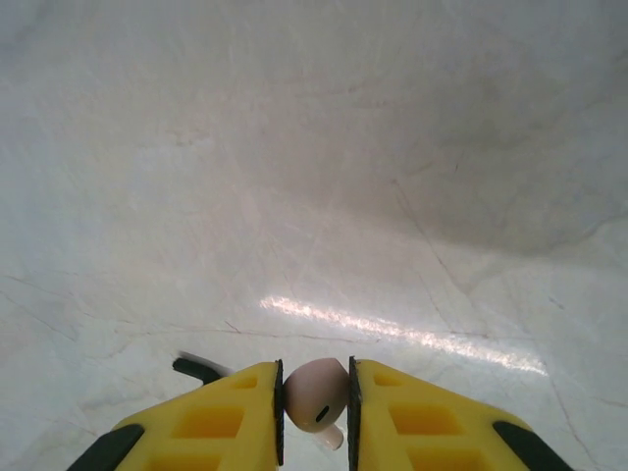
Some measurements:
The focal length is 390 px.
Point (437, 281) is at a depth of 12.5 cm.
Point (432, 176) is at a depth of 11.6 cm.
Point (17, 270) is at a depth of 21.4 cm.
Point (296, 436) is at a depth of 17.0 cm.
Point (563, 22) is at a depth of 9.4 cm.
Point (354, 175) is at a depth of 12.5 cm.
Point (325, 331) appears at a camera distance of 14.8 cm.
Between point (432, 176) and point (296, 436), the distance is 12.7 cm.
